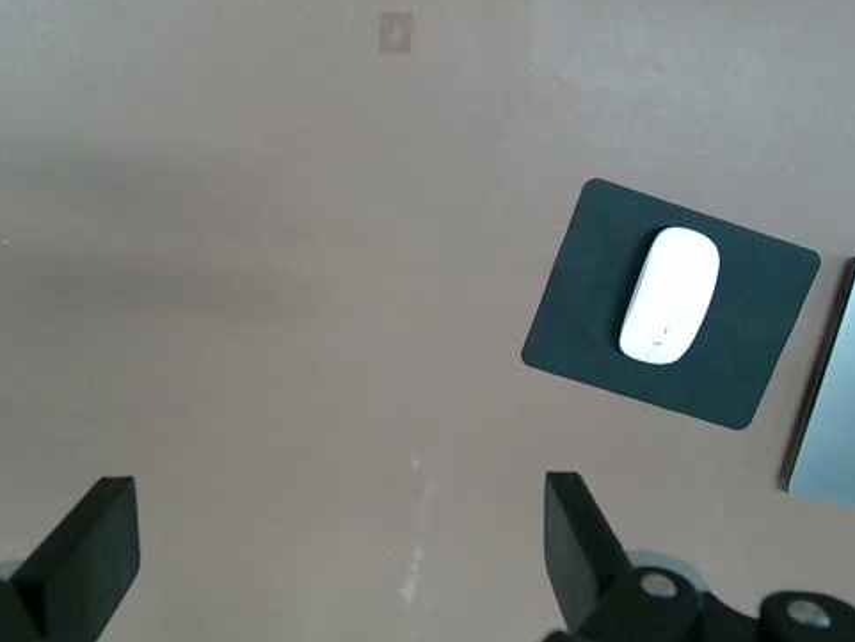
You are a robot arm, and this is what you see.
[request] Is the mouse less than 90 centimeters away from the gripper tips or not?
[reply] Yes.
